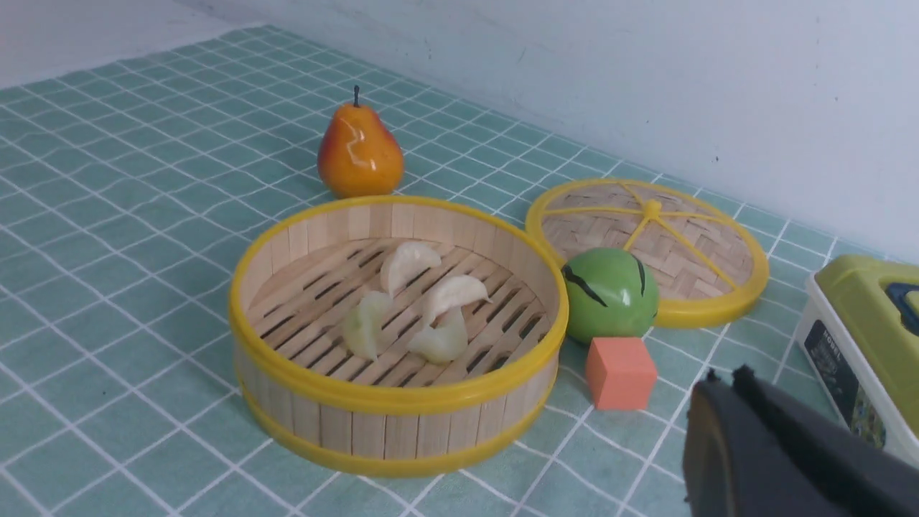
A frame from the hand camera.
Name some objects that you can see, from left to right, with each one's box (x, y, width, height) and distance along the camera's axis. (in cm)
bamboo steamer basket: [230, 195, 338, 282], 36.8 cm
orange pear: [317, 85, 87, 113], 59.0 cm
white dumpling: [380, 241, 62, 56], 49.6 cm
white dumpling: [422, 275, 69, 51], 48.5 cm
woven bamboo steamer lid: [526, 178, 243, 150], 58.2 cm
green watermelon: [563, 248, 96, 96], 47.0 cm
orange cube: [586, 337, 72, 73], 44.2 cm

